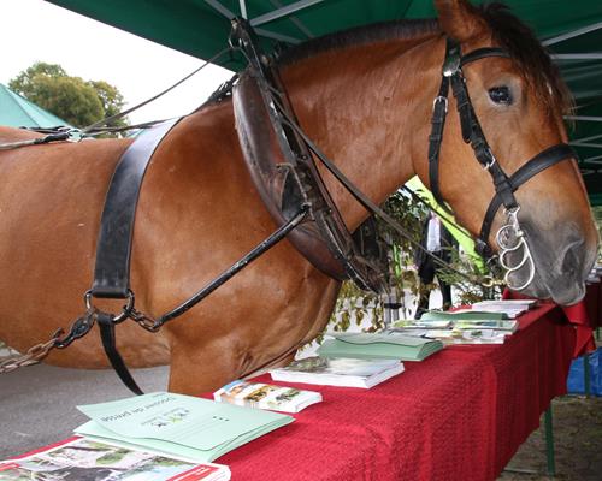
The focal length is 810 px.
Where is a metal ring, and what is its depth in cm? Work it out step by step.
Position in the image: (122, 313)
Endpoints: (83, 300), (133, 308)
Apparent span = √((133 − 83)² + (308 − 300)²) = 51 px
Physical span ≈ 9.4 cm
Distance from the camera = focal length × physical span ÷ apparent span = 810 × 9.4 ÷ 51 = 149.3 cm
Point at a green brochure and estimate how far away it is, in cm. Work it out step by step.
Position in the image: (178, 423)
Endpoints: (80, 426), (291, 421)
Apparent span = √((291 − 80)² + (426 − 421)²) = 211 px
Physical span ≈ 29.9 cm
Distance from the camera = focal length × physical span ÷ apparent span = 810 × 29.9 ÷ 211 = 114.8 cm
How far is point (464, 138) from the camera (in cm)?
151.2
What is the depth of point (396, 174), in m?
1.66
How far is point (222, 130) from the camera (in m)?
1.66
